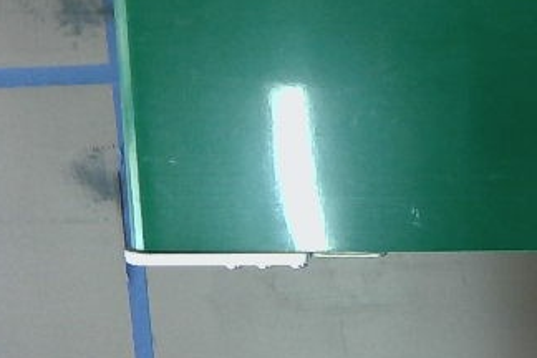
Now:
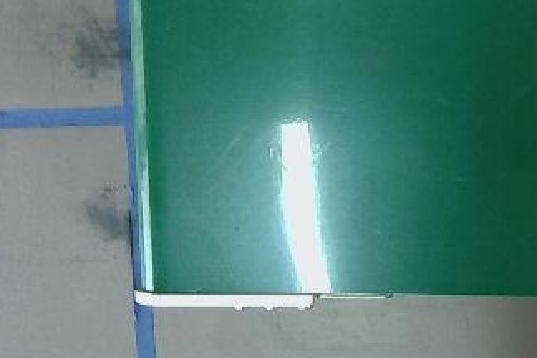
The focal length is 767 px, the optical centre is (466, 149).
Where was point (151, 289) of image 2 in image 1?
[141, 248]
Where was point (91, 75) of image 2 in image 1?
[76, 32]
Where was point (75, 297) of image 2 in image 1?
[66, 259]
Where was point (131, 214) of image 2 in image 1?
[120, 174]
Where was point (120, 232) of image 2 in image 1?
[110, 193]
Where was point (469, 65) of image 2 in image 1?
[463, 15]
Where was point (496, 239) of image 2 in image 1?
[492, 194]
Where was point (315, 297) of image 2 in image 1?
[309, 255]
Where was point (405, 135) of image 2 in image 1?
[397, 88]
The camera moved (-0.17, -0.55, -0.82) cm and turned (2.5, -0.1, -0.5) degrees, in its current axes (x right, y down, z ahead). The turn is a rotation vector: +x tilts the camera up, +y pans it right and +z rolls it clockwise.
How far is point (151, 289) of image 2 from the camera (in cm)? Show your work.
Same point in image 1: (141, 248)
Lens distortion: small
Corrected for the turn = (141, 248) rotated by (-2.5, 0.1, 0.5) degrees = (139, 279)
Parallax in x = 139 - 151 = -12 px
Pixels from centre = 139 - 466 = -327 px
Depth = (focal length * move right - pixels from centre * move ahead) / parallax = (767 * (-0.17) - (-327) * (-0.82)) / (-12) = (-130.39 - 268.14) / (-12) = -398.53 / (-12) = 33.2 cm
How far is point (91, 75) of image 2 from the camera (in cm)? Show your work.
Same point in image 1: (76, 32)
Lens distortion: small
Corrected for the turn = (76, 32) rotated by (-2.5, 0.1, 0.5) degrees = (81, 63)
Parallax in y = 63 - 75 = -12 px
Pixels from centre = 63 - 149 = -86 px
Depth = (focal length * move down - pixels from centre * move ahead) / parallax = (767 * (-0.55) - (-86) * (-0.82)) / (-12) = (-421.85 - 70.52) / (-12) = -492.37 / (-12) = 41.0 cm
